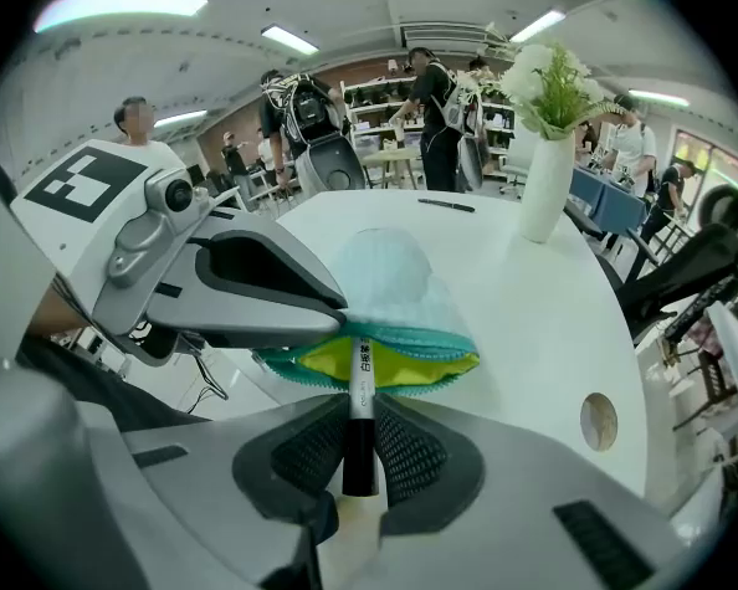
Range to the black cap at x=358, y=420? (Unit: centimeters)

9.6 centimeters

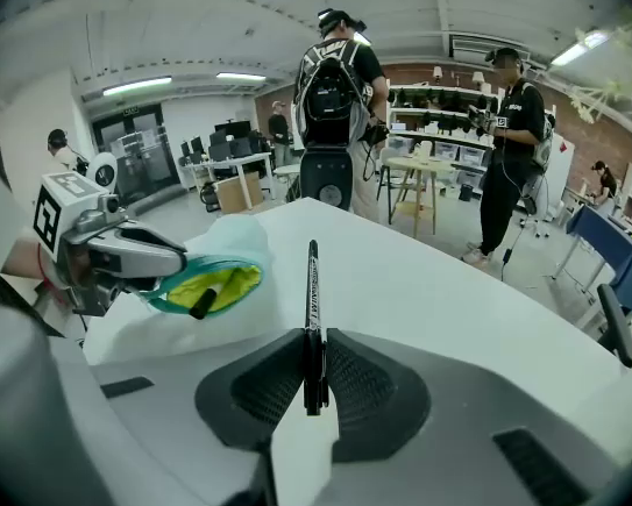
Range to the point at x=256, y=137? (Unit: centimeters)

245.5 centimeters

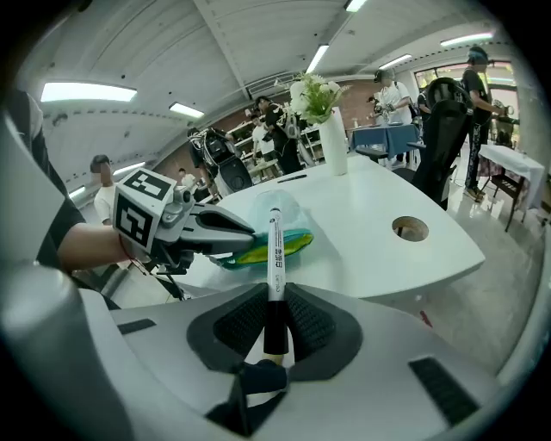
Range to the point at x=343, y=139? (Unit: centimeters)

34.4 centimeters

